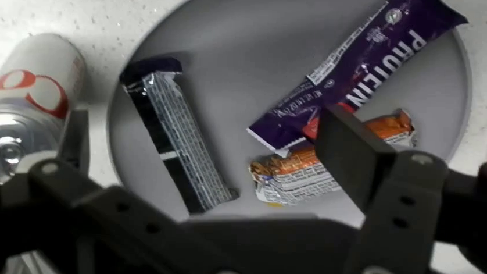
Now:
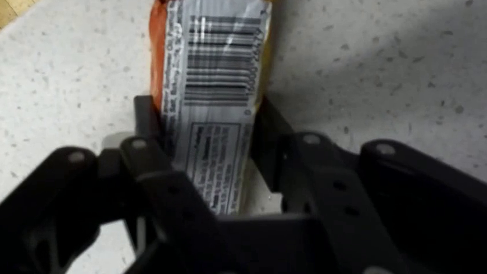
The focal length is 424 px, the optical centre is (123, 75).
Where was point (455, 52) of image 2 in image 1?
out of view
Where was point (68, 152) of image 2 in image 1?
on the gripper
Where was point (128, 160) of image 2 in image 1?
on the gripper
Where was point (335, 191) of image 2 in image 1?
on the gripper
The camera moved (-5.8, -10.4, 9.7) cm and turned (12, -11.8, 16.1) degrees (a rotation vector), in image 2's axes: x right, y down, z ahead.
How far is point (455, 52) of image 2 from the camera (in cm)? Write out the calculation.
Same point in image 1: out of view, so can't triangulate
Depth ≈ 15.9 cm
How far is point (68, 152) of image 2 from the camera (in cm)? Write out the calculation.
Same point in image 1: it moves with the camera, so can't triangulate
Depth ≈ 12.3 cm
